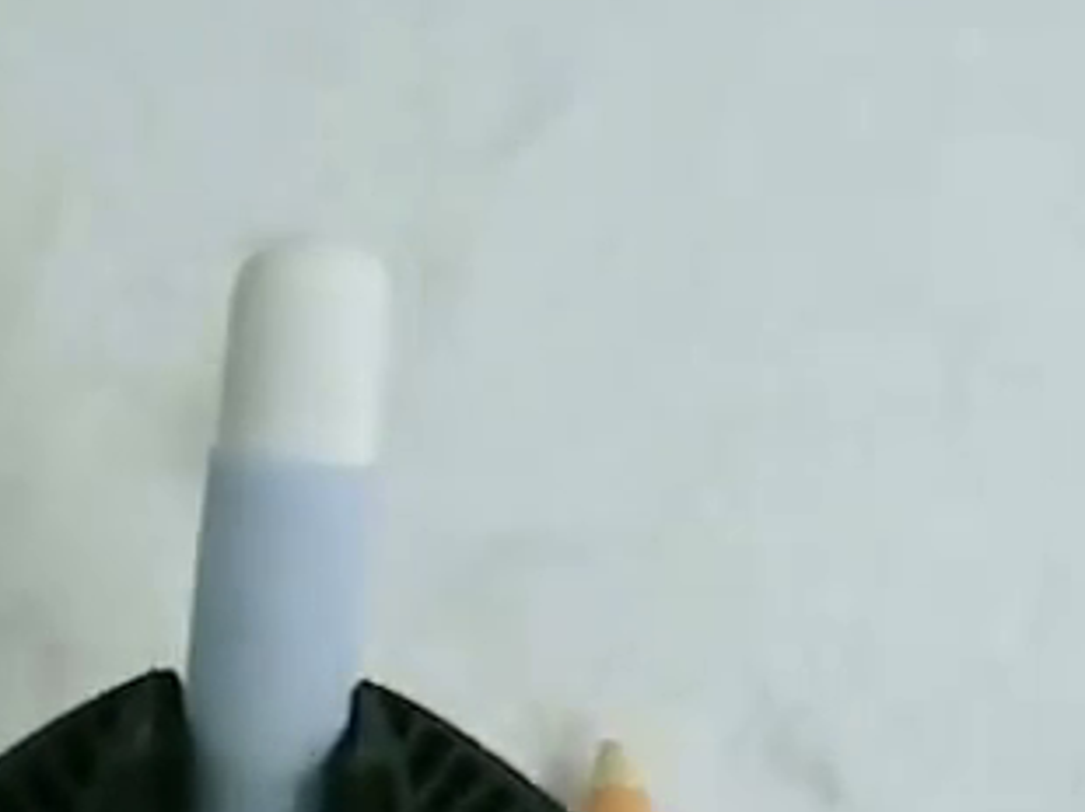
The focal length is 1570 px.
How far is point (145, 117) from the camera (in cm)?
22.7
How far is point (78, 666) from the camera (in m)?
0.197
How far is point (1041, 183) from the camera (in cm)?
26.3
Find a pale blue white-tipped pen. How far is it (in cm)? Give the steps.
Pixel: (281, 600)
Opposite edges: (189, 718), (342, 733)
Apparent size = √((342 − 189)² + (733 − 718)²) = 154 px
Physical size ≈ 1.3 cm
Depth = focal length × physical size / apparent size = 1570 × 1.3 / 154 = 13.3 cm
